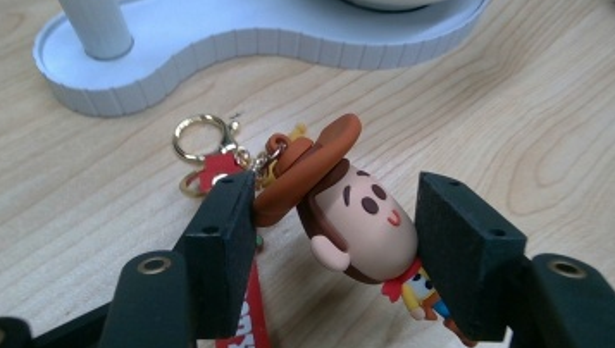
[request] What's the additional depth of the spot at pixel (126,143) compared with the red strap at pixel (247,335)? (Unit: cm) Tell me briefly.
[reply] Around 3.6 centimetres, I think.
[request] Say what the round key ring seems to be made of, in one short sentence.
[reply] The key ring seems to be made of shiny gold-coloured metal.
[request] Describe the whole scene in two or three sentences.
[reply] A dark gripper reaches in from the bottom of the view, with its two jaws on either side of a cartoon cowboy figure's head on a keychain. The keychain has a brown hat, a gold-coloured ring and a red strap, and it is above or resting on a light wood-look surface. Behind it is a pale blue-grey stand with a curved outline and an upright post.
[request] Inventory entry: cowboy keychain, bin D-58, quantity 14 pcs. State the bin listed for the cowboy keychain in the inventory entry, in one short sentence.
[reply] The cowboy keychain is listed in bin D-58.
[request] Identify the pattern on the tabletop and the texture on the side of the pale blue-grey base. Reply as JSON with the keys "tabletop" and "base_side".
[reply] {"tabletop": "wood grain", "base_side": "vertical ridges"}
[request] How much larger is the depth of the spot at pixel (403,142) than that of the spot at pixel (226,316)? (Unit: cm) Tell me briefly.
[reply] Close to 9.3 centimetres.
